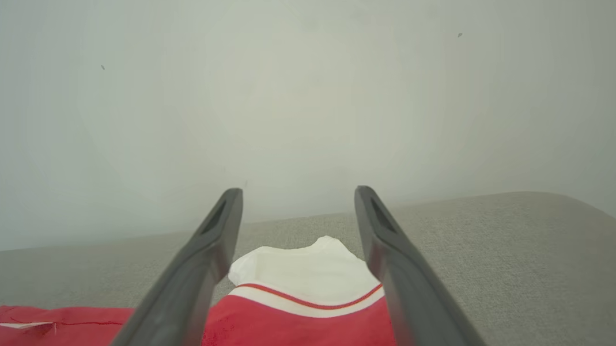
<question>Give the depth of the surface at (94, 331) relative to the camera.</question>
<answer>I'd estimate 23.4cm.</answer>
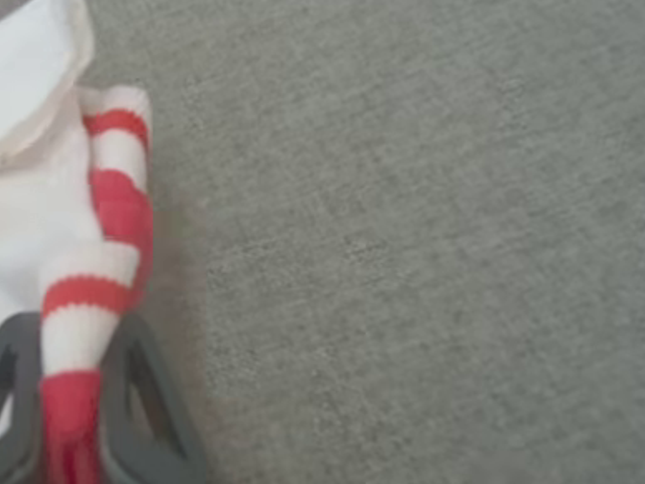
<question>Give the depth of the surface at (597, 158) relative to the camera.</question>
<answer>I'd estimate 15.3cm.</answer>
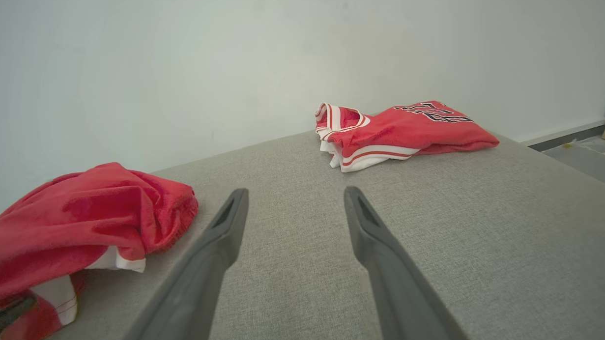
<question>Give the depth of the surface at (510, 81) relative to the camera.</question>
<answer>I'd estimate 65.2cm.</answer>
